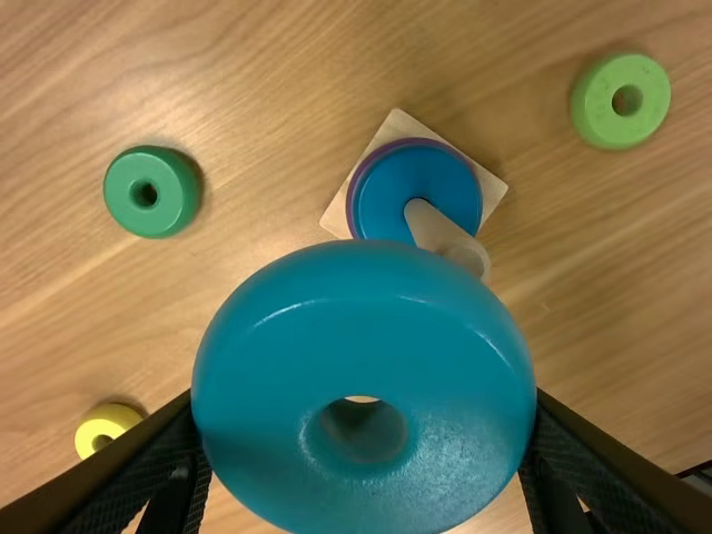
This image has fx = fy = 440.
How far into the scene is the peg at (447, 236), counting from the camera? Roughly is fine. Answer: I'd estimate 109 mm.
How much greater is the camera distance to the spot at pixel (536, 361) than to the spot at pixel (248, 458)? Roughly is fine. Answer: That's about 228 mm.
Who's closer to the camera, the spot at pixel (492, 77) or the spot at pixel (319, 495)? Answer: Going with the spot at pixel (319, 495).
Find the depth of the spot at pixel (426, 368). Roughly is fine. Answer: Approximately 69 mm.
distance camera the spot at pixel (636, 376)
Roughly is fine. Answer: It's about 304 mm away.
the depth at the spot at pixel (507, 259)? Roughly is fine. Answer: It's roughly 288 mm from the lens.
